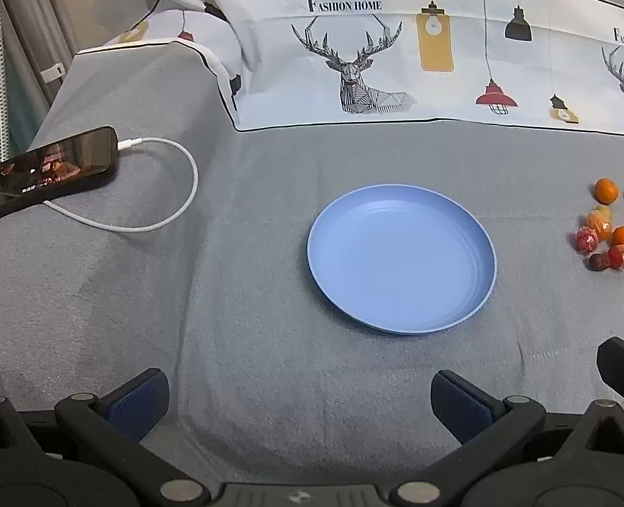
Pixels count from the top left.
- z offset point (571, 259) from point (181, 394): 70 mm
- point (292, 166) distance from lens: 534 mm
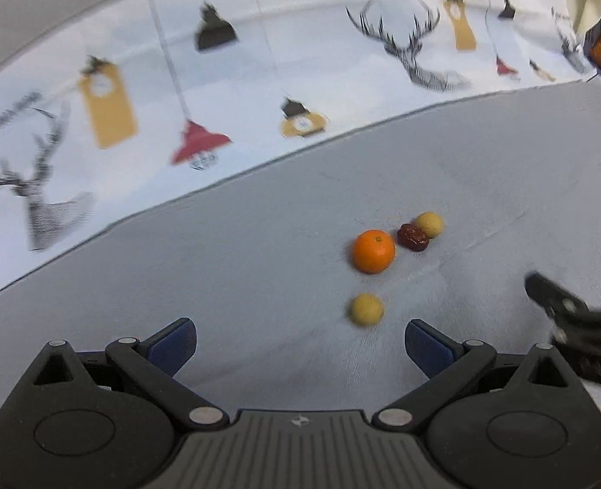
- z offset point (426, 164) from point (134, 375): 273 mm
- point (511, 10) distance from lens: 438 mm
